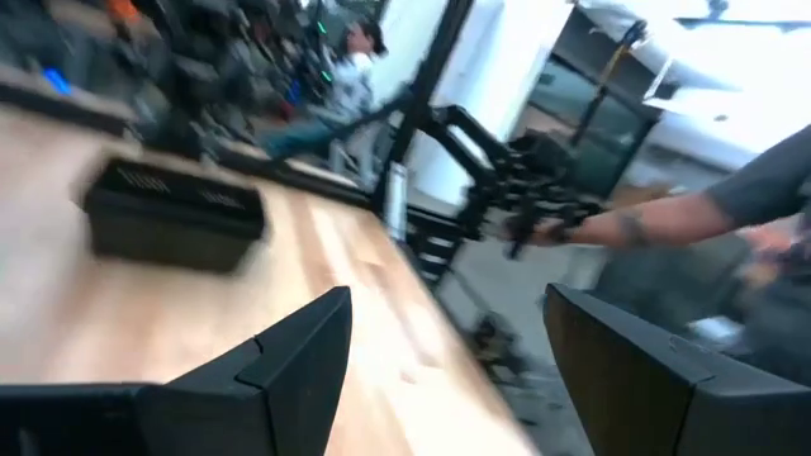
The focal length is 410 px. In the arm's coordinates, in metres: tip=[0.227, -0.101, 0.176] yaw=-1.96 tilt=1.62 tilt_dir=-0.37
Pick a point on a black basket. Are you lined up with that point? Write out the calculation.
Black basket: pixel (175, 219)
Where the gripper would land if lowered straight down: below the picture
Gap right in the picture: about -0.183 m
Gap up in the picture: about 0.250 m
Picture right, in the arm's axes = (cos(yaw), sin(yaw)) = (cos(-1.96), sin(-1.96)) = (-0.379, -0.925)
Picture up, in the arm's axes = (-sin(yaw), cos(yaw)) = (0.925, -0.379)
Move = gap right * picture right + gap up * picture up = -0.183 * (-0.379, -0.925) + 0.250 * (0.925, -0.379) = (0.301, 0.075) m
Goal = tip + move = (0.227, -0.101) + (0.301, 0.075) = (0.528, -0.026) m
Length of the move = sqrt(0.301^2 + 0.075^2) = 0.310 m
Lined up (within 0.02 m)? 0.310 >= 0.02, so no
